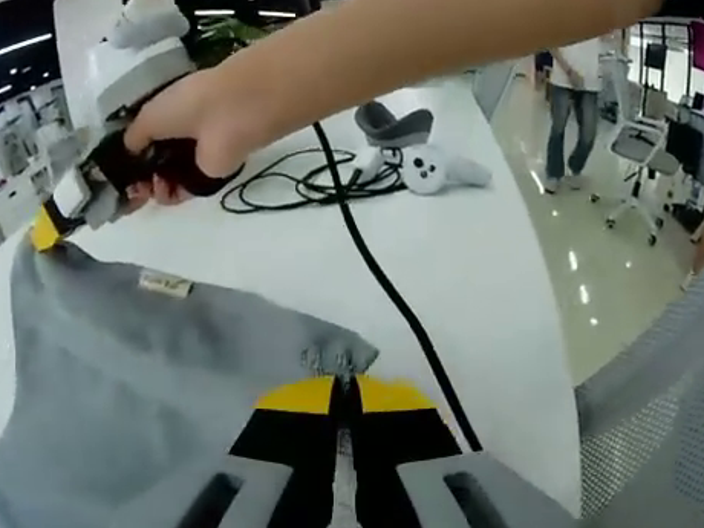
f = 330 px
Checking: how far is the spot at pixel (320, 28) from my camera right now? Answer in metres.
0.117
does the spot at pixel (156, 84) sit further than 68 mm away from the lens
yep
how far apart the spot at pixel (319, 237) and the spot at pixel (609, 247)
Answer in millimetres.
2176
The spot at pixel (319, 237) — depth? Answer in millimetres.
396
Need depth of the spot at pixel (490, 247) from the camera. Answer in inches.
13.6
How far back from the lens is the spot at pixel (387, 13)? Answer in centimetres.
10.6
